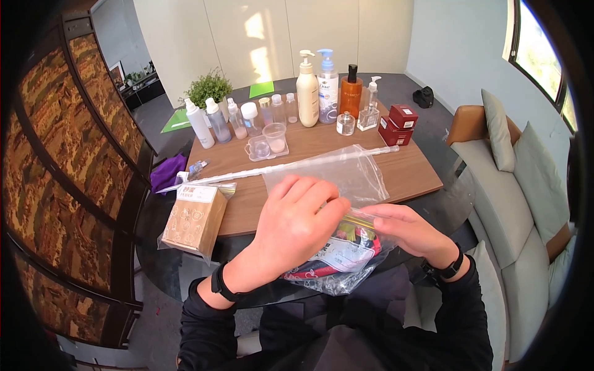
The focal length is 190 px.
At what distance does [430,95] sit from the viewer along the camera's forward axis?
1556 millimetres

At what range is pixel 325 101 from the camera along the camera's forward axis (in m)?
0.529

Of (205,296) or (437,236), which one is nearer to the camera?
(437,236)

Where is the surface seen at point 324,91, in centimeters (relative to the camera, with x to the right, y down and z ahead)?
(9.0, -25.2, 50.3)

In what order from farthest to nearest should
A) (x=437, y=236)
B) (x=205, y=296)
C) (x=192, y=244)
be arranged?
(x=192, y=244) > (x=205, y=296) > (x=437, y=236)

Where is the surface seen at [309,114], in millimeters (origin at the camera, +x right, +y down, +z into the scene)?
(49, -193, 550)

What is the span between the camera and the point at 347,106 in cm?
57.1

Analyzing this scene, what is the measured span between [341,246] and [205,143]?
522mm

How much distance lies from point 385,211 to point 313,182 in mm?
112

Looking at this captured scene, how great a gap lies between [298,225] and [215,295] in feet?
0.621

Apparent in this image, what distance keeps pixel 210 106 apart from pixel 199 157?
0.567 feet

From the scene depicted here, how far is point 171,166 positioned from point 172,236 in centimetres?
28.6

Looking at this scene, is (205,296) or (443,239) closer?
(443,239)

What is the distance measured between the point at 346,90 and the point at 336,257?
0.488m

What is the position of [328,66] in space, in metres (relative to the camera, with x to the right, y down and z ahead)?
(0.099, -0.314, 0.457)

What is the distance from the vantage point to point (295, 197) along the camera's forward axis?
0.623 ft

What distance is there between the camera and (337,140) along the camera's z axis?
548mm

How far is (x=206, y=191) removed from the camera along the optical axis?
0.407m

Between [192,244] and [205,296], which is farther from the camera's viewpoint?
[192,244]

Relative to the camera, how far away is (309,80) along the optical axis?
1.530 ft

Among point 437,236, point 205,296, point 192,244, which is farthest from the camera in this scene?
point 192,244

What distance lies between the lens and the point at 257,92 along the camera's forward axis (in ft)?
7.018

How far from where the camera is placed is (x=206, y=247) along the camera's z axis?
34.3cm
